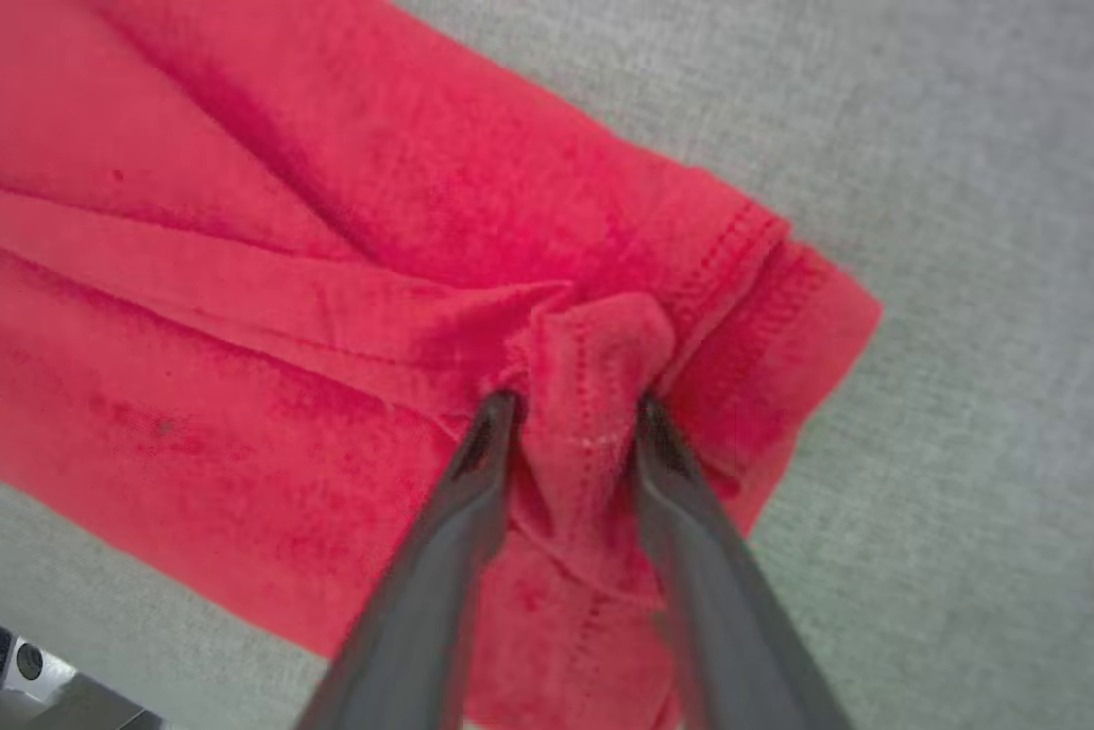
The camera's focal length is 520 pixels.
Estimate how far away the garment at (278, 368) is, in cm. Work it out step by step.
True size ≈ 13.9 cm
Edge pixels: (175, 578), (443, 35)
Size in the image = √((443 − 175)² + (578 − 35)²) = 606 px
Depth = focal length × true size / size in the image = 520 × 13.9 / 606 = 11.9 cm
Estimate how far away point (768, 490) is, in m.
0.101
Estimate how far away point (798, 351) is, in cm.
9.9
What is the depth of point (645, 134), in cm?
9.8
